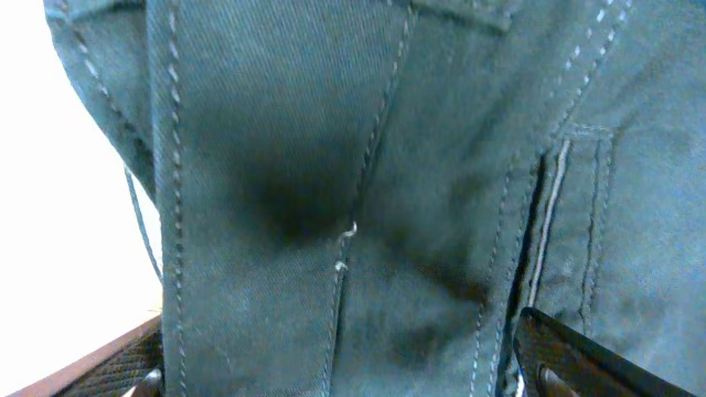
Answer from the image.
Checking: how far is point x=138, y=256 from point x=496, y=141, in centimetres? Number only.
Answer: 9.7
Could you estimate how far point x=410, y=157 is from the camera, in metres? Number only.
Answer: 0.091
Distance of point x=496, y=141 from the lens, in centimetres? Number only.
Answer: 9.7
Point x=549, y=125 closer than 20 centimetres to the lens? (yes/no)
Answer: Yes
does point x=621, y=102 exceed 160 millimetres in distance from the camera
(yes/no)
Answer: No
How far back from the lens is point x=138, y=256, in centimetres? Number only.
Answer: 8.8
